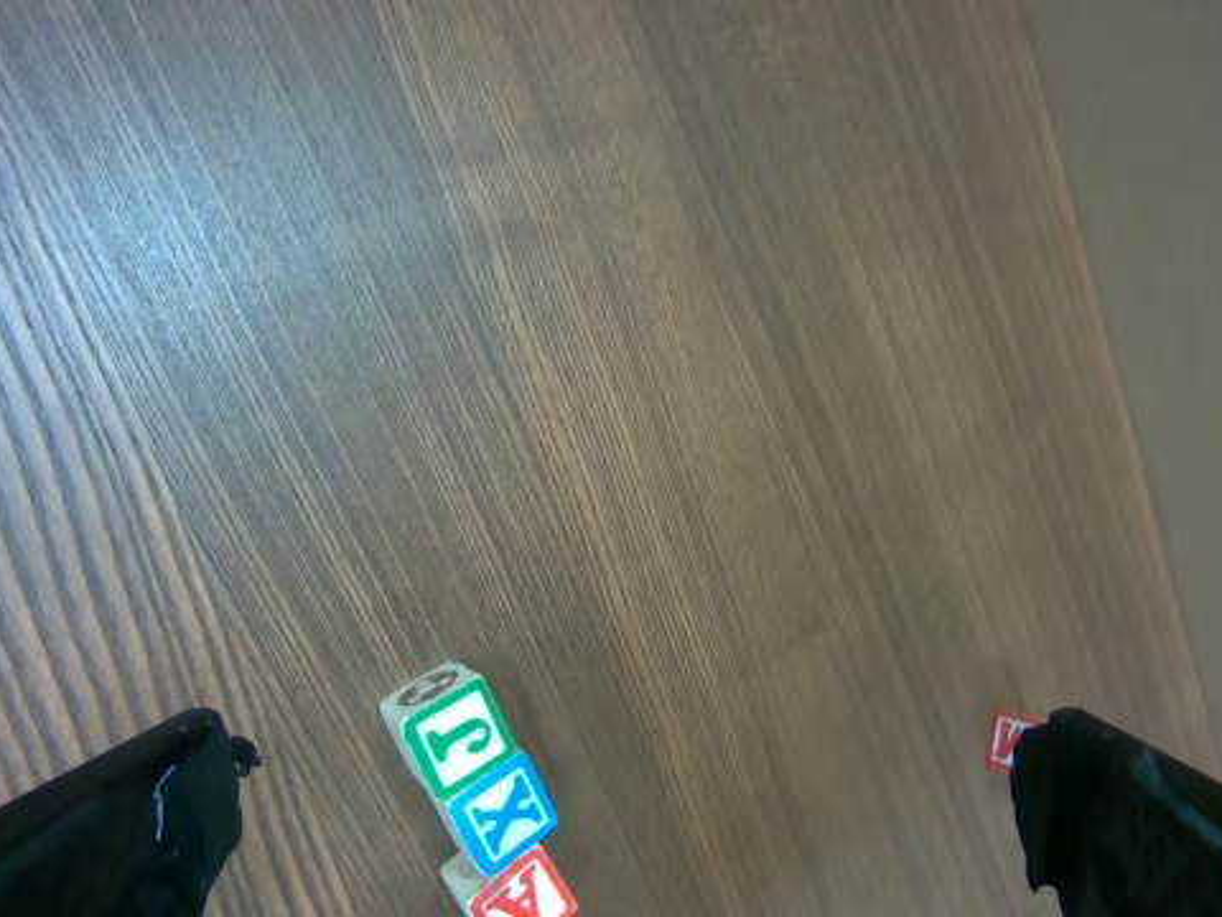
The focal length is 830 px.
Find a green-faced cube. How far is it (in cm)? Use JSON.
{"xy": [444, 717], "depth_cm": 25.7}
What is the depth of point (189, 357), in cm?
25.3
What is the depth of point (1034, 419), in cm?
46.2
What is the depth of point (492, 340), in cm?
30.3
